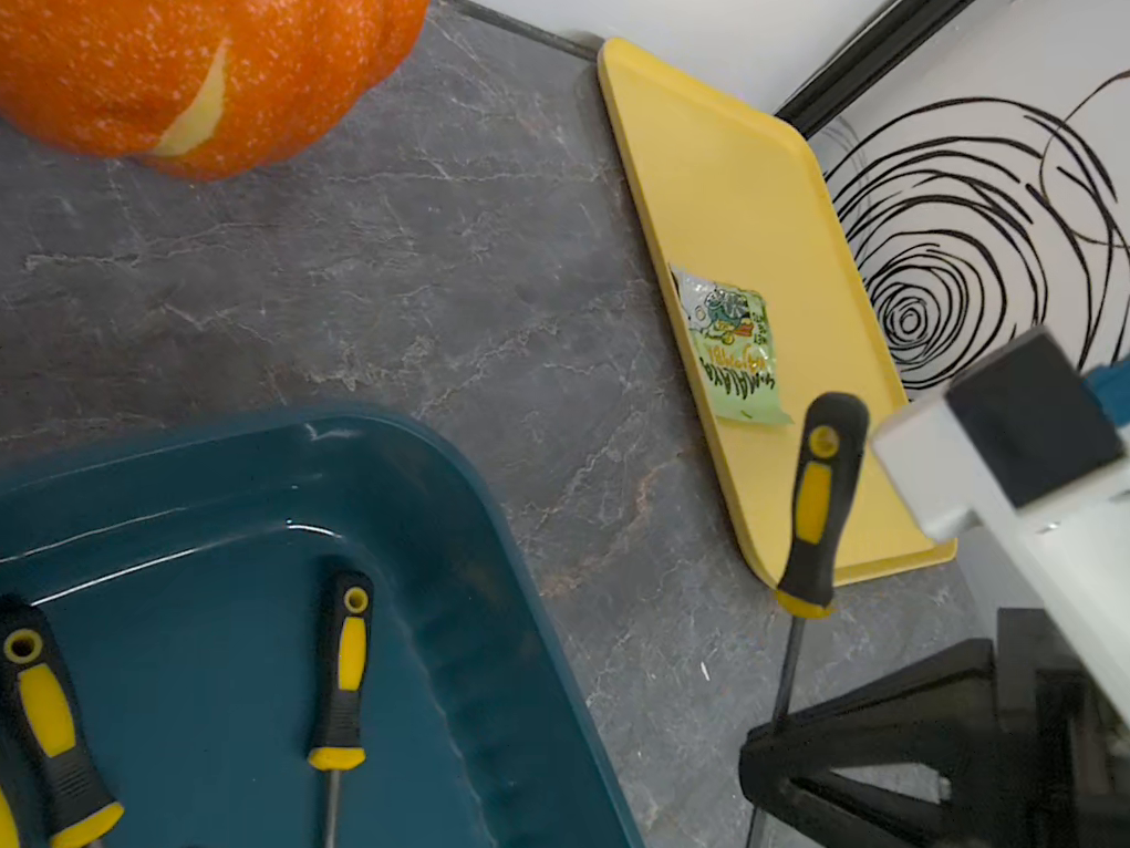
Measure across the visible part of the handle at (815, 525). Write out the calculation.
Real size ≈ 6.1 cm
Edge pixels: (797, 615), (842, 394)
Size in the image = sqrt((842 - 797)^2 + (615 - 394)^2) = 226 px
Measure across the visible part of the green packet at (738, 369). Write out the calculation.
Real size ≈ 9.2 cm
Edge pixels: (715, 281), (753, 422)
Size in the image = sqrt((753 - 715)^2 + (422 - 281)^2) = 146 px
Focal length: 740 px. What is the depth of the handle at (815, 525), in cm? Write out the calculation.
Depth = focal length * real size / size in the image = 740 * 6.1 / 226 = 20.0 cm
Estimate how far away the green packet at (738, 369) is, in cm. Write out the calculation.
Depth = focal length * real size / size in the image = 740 * 9.2 / 146 = 46.6 cm
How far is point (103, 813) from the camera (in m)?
0.196
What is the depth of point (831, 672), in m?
0.445
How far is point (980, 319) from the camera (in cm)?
64.2
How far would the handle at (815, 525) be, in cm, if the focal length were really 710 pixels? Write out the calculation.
Depth = focal length * real size / size in the image = 710 * 6.1 / 226 = 19.2 cm
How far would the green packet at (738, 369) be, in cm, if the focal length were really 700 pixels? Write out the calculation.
Depth = focal length * real size / size in the image = 700 * 9.2 / 146 = 44.1 cm
